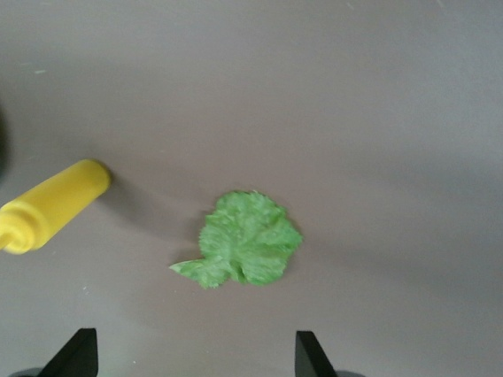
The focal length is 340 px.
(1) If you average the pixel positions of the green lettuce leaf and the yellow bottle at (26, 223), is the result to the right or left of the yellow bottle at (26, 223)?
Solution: right
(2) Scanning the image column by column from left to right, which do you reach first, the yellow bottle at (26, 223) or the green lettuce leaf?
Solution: the yellow bottle
